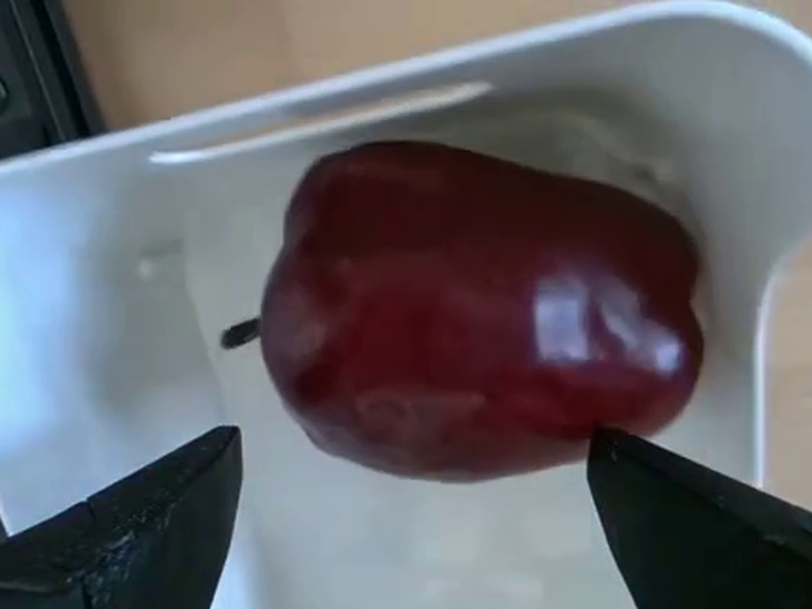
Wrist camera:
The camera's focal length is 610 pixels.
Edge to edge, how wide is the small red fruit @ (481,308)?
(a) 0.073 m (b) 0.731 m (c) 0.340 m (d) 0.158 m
(a) 0.073 m
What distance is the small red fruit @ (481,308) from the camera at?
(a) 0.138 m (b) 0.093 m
(b) 0.093 m
